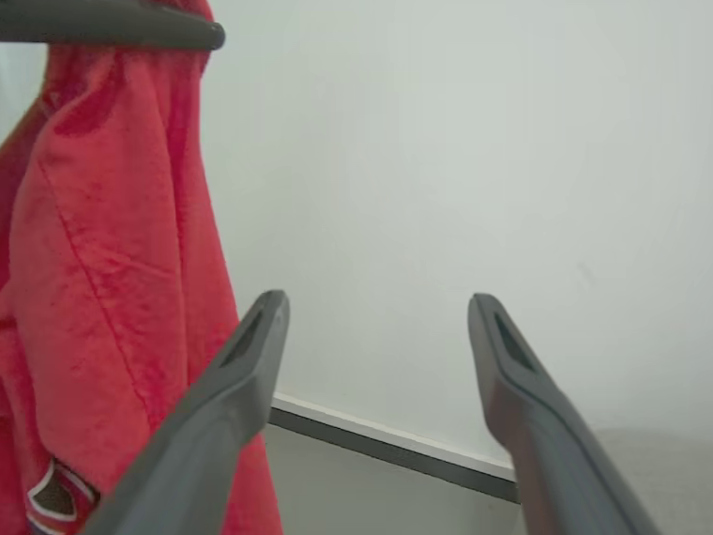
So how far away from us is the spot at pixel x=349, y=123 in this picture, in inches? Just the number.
27.3
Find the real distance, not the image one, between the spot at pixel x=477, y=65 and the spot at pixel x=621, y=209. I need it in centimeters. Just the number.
27.8
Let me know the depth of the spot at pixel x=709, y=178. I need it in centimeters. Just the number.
55.6
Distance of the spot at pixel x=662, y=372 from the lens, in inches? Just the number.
25.1
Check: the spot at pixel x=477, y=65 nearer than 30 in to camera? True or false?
True.
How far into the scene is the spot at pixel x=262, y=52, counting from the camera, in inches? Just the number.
27.9
